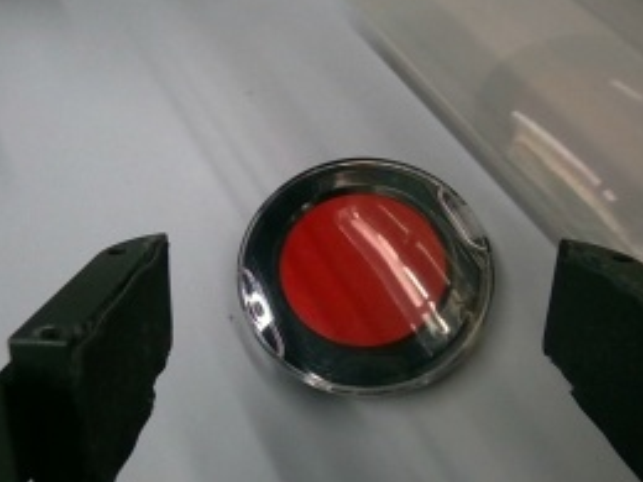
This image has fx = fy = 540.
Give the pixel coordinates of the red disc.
(367, 273)
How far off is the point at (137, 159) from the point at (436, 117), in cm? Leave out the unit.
9.1
